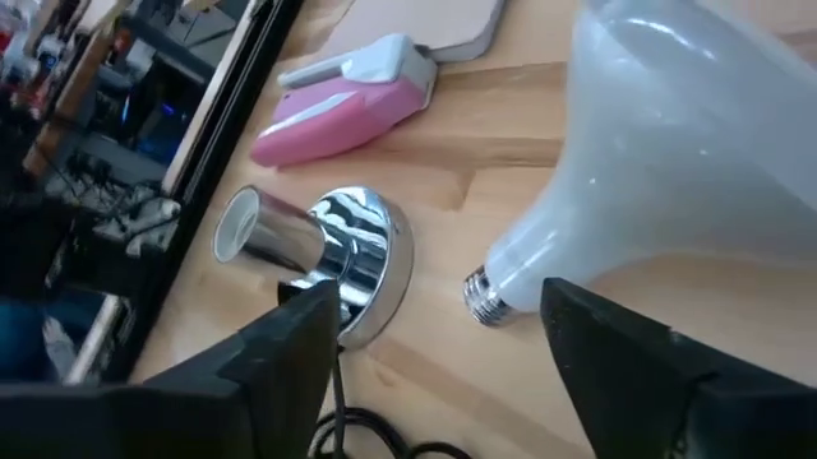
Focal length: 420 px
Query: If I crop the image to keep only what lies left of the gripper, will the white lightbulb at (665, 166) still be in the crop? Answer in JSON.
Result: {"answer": "no"}
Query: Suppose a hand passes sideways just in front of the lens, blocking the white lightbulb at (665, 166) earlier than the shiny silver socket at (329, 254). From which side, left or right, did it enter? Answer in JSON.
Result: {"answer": "right"}
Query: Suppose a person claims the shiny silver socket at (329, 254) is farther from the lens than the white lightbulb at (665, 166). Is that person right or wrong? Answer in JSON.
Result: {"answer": "right"}
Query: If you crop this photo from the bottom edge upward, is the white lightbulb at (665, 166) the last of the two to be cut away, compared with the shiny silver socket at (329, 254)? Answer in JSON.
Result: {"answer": "yes"}
